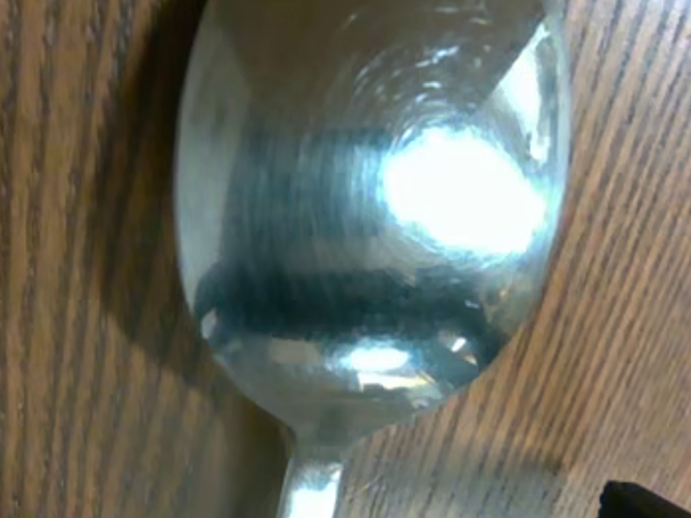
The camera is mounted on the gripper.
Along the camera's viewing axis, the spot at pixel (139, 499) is 0.095 meters out.
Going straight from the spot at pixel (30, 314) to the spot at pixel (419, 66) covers 0.058 meters.
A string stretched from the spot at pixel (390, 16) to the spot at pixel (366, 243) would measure 0.023 meters.
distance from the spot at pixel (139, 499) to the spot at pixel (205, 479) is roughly 0.011 meters
